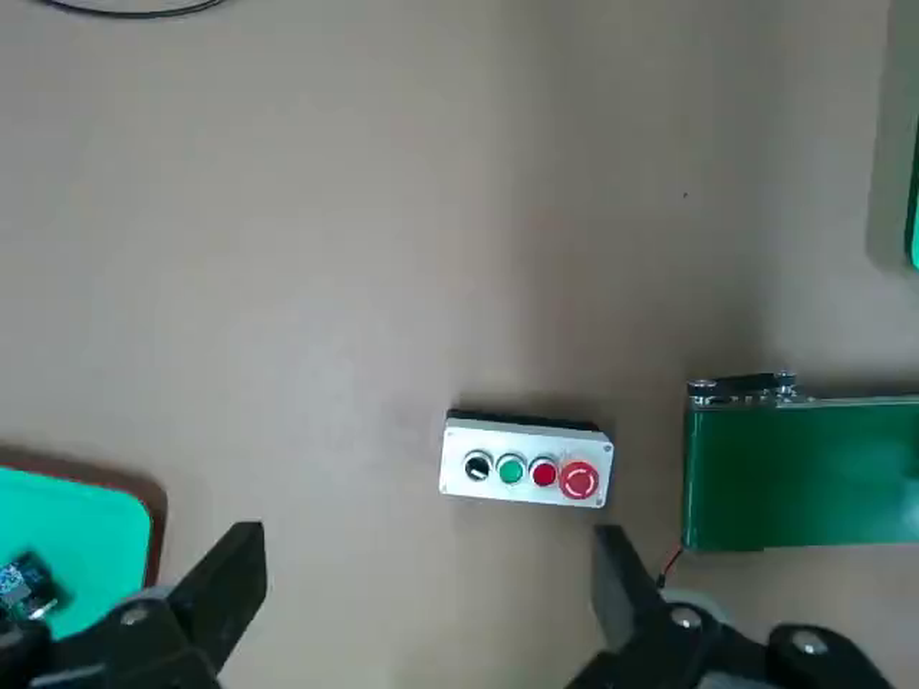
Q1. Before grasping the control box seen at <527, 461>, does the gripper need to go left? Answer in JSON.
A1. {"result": false}

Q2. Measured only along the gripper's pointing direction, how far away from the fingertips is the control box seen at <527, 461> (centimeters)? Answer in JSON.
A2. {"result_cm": 38.9}

